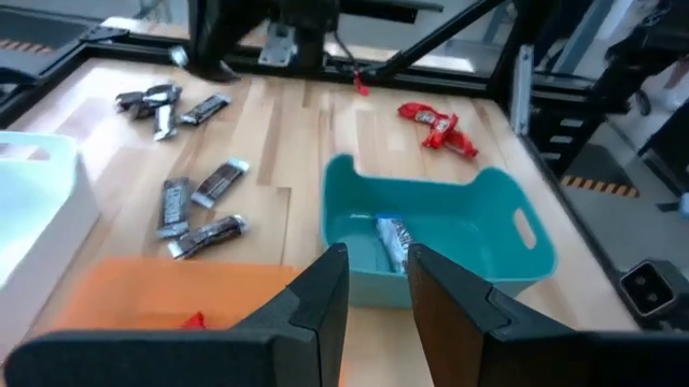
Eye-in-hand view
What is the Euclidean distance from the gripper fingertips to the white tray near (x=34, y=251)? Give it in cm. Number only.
29.5
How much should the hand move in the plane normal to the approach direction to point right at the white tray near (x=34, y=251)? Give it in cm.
left by 25.1 / down by 7.4
